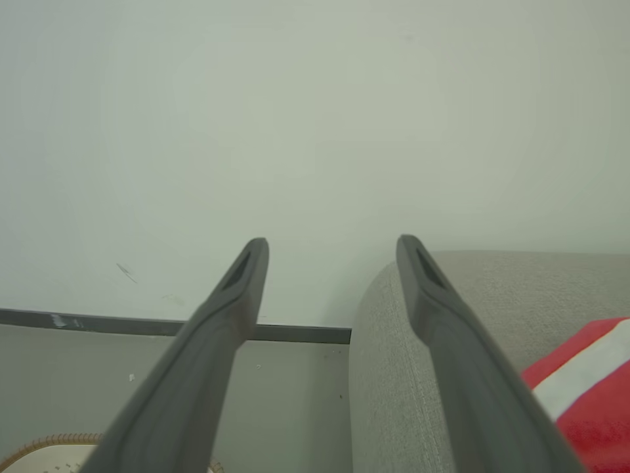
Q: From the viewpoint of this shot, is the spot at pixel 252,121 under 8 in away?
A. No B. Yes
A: A. No
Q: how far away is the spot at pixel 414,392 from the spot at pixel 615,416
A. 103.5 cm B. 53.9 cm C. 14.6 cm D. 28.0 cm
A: C. 14.6 cm
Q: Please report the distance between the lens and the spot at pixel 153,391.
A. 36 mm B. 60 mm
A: B. 60 mm
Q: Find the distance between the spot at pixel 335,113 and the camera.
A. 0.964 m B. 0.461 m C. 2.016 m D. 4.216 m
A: B. 0.461 m
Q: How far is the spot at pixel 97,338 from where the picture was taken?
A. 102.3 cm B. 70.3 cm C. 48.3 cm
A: B. 70.3 cm
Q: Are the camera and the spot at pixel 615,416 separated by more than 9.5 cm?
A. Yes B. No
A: A. Yes
